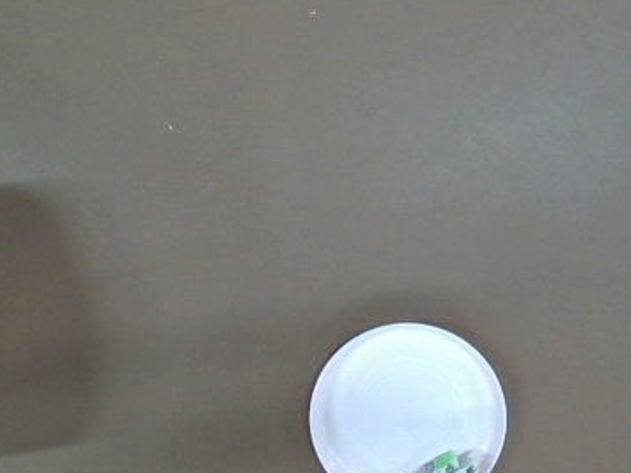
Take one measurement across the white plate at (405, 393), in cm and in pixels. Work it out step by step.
Actual size ≈ 18.5 cm
Opposite edges: (314, 447), (497, 381)
Apparent size = sqrt((497 - 314)^2 + (447 - 381)^2) = 195 px
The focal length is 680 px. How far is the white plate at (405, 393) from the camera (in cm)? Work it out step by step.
Depth = focal length * actual size / apparent size = 680 * 18.5 / 195 = 64.5 cm
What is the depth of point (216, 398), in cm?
65.4
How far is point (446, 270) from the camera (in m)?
0.636
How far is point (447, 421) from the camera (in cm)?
64.8
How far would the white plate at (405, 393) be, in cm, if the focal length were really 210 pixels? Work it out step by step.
Depth = focal length * actual size / apparent size = 210 * 18.5 / 195 = 19.9 cm
